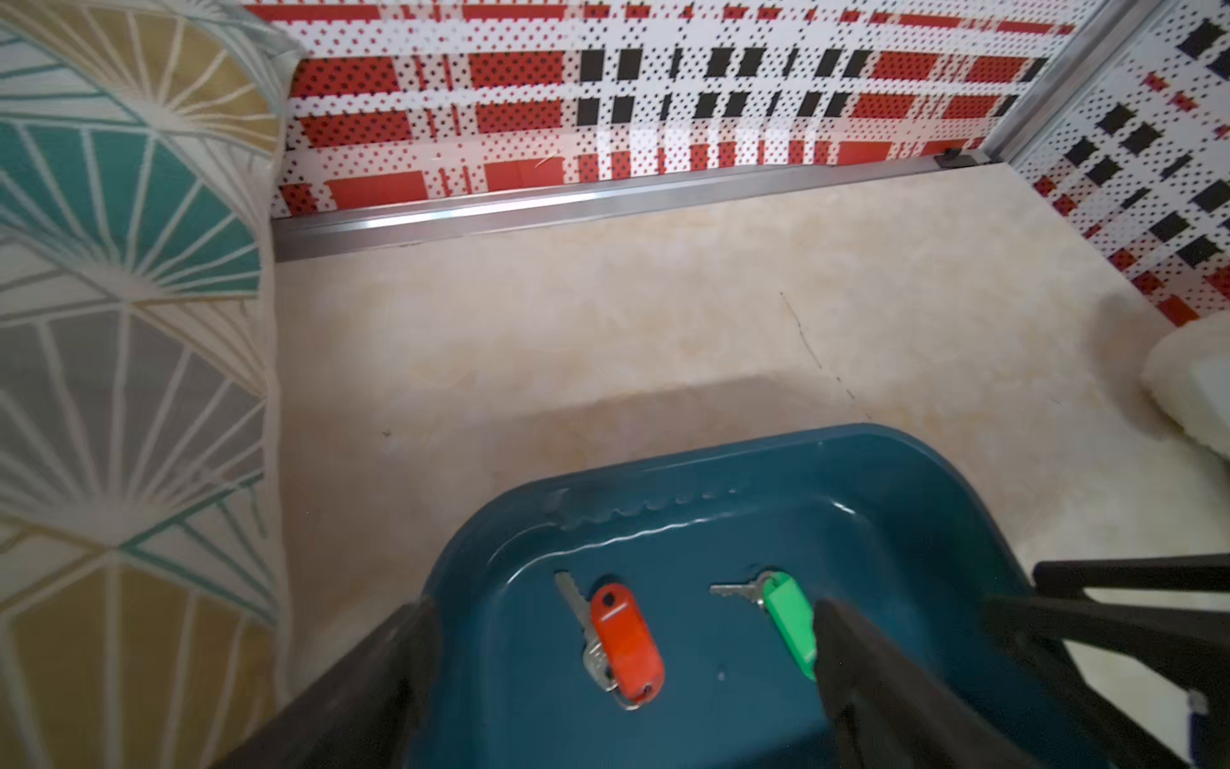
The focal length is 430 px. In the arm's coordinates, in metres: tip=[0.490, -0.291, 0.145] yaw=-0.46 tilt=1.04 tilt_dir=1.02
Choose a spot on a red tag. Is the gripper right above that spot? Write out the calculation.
Red tag: at (626, 649)
Spot straight below the gripper: (583, 649)
Error right in the image ~ 0.019 m
Error up in the image ~ -0.001 m
Image right, in the arm's axes = (cos(yaw), sin(yaw)) = (cos(-0.46), sin(-0.46)) = (0.896, -0.444)
Image up, in the arm's axes = (-sin(yaw), cos(yaw)) = (0.444, 0.896)
Move = error right * image right + error up * image up = 0.019 * (0.896, -0.444) + (-0.001) * (0.444, 0.896) = (0.017, -0.009) m
New position = tip + move = (0.490, -0.291) + (0.017, -0.009) = (0.507, -0.300) m
Length of the move = sqrt(0.017**2 + (-0.009)**2) = 0.019 m
Lined up (within 0.02 m)? 0.019 < 0.02, so yes
